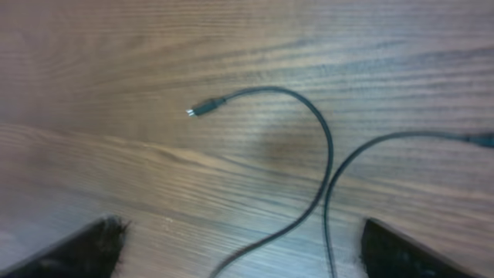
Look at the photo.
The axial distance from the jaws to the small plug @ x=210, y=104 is 18.1 cm.
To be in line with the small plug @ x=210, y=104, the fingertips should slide 3.7 cm to the left.
